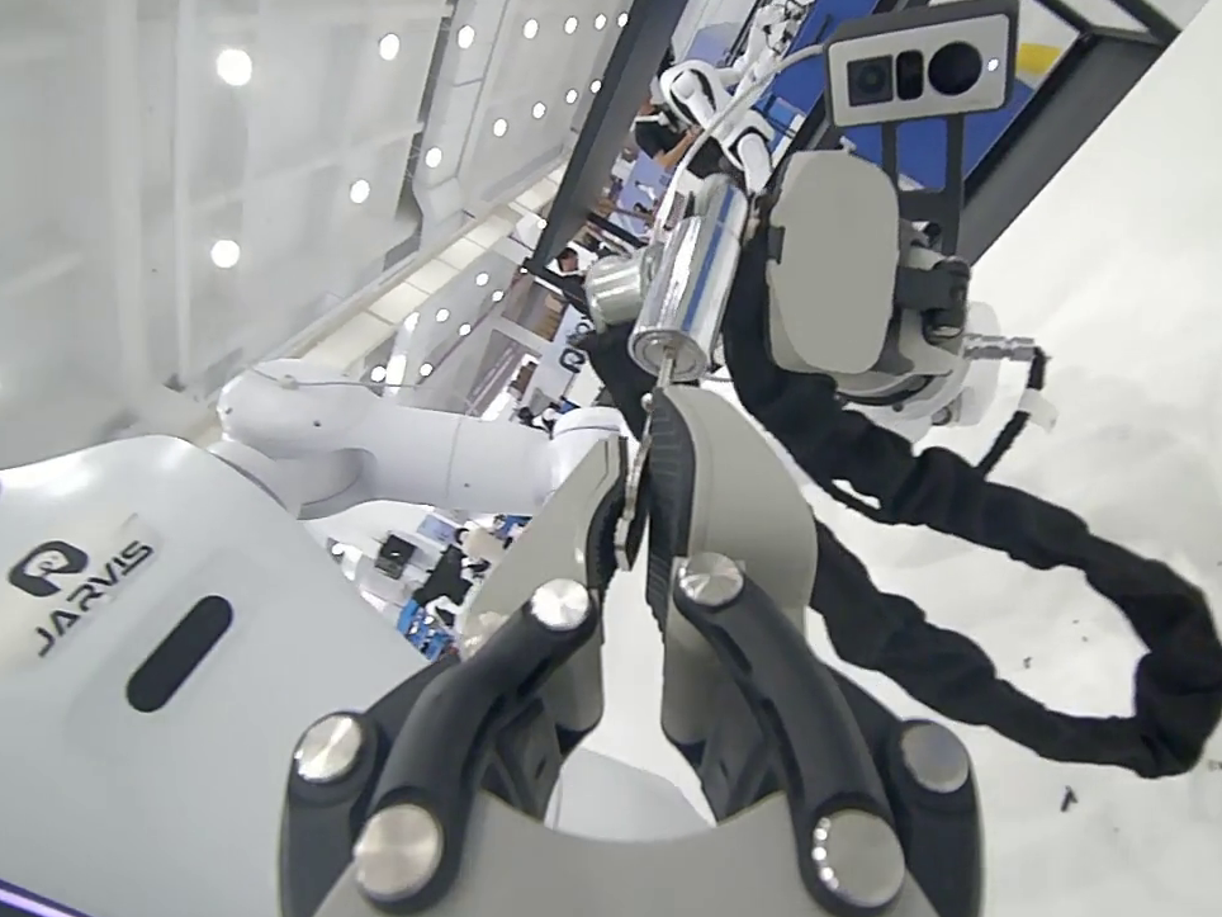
camera depth of the slick chrome cylinder near (677, 329) - 123 millimetres
the slick chrome cylinder near (677, 329)_width - 16 millimetres
